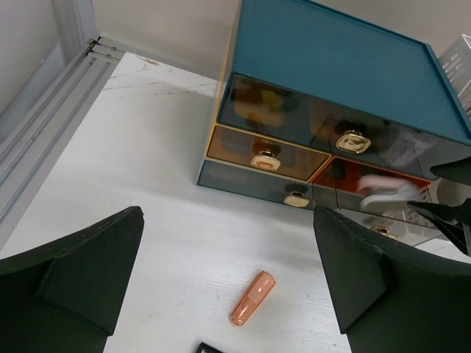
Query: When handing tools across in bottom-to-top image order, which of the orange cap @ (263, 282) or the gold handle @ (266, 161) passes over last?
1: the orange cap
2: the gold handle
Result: 2: the gold handle
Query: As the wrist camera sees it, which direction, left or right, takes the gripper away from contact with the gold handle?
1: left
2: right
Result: 1: left
